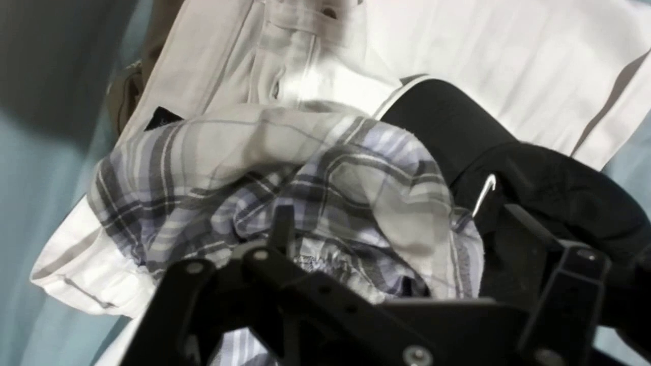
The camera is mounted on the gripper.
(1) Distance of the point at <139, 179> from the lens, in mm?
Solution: ~226 mm
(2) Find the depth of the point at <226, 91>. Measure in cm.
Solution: ~25.7 cm
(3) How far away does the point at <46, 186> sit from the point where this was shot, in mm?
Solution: ~298 mm
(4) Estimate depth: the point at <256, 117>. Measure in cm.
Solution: ~21.2 cm
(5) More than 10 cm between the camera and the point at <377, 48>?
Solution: yep
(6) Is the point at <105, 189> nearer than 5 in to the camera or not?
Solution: nope
